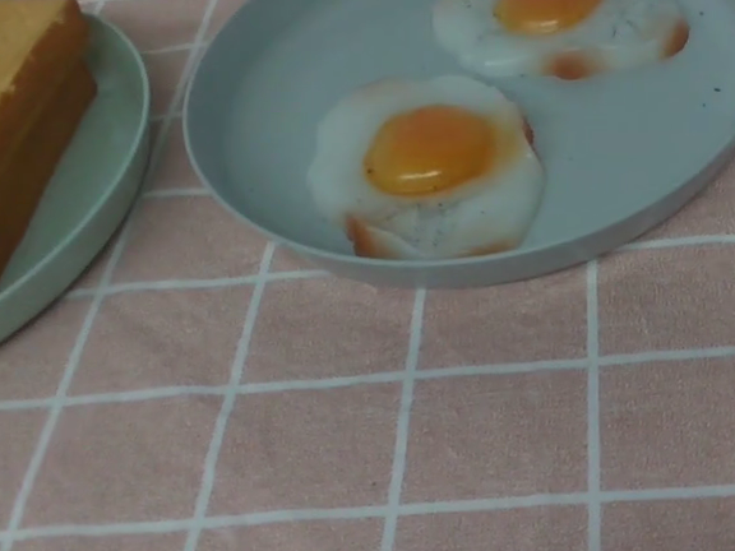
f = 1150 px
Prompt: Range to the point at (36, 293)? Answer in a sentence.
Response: The point at (36, 293) sits 34.1 centimetres from the camera.

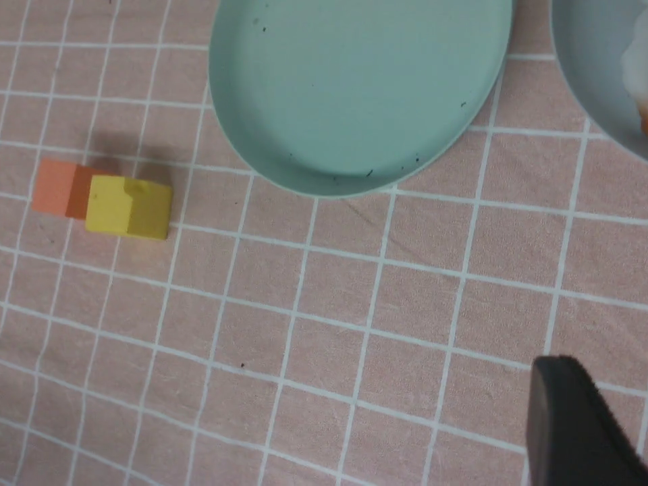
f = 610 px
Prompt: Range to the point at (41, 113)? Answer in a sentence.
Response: The point at (41, 113) sits 48.4 centimetres from the camera.

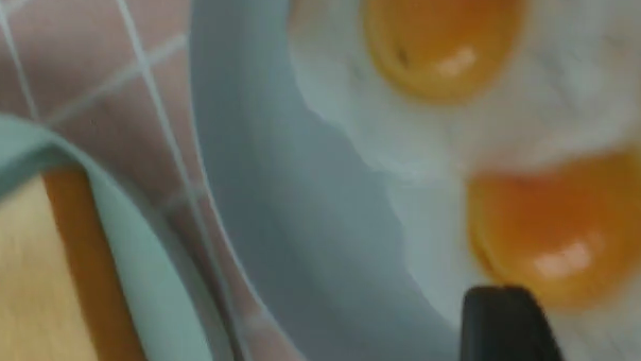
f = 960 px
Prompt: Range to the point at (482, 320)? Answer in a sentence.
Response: The point at (482, 320) sits 10.5 centimetres from the camera.

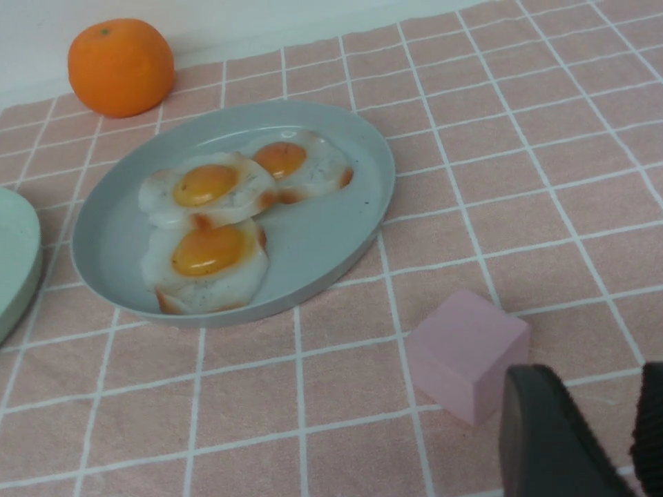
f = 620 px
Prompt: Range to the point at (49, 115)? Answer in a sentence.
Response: The point at (49, 115) sits 51.1 centimetres from the camera.

